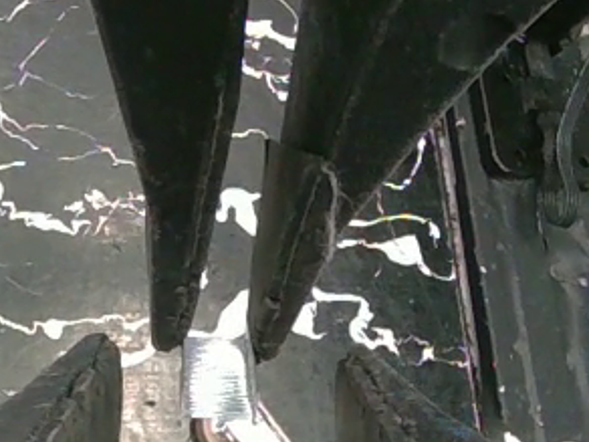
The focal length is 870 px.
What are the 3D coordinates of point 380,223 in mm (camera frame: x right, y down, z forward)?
(37, 1, 382)

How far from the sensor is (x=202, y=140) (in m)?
0.113

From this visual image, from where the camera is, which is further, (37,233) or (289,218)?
(37,233)

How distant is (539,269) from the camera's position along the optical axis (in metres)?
0.412

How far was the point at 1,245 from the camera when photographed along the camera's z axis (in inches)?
12.09

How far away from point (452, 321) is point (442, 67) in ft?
0.940

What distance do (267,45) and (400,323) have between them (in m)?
0.135

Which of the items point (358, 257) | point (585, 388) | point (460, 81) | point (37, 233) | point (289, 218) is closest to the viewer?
point (460, 81)

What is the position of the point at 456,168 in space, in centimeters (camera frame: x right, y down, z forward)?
(7.5, -2.4, 41.4)

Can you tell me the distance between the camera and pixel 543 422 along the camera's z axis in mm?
384

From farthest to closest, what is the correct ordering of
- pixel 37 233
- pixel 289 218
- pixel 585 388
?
1. pixel 585 388
2. pixel 37 233
3. pixel 289 218

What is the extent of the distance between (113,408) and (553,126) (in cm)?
34.5

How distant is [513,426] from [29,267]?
213mm

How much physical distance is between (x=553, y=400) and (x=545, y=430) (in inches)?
0.59

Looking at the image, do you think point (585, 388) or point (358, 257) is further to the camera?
point (585, 388)

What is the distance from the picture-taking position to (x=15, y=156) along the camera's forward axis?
321 millimetres

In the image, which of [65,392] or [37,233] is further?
[37,233]

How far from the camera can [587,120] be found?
454mm

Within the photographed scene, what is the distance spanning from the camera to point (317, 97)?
0.118 metres

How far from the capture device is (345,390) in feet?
0.416

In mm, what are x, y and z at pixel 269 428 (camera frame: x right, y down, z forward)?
(-9, 74, 308)

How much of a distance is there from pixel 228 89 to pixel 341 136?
1.6 cm

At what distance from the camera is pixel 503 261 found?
405 mm
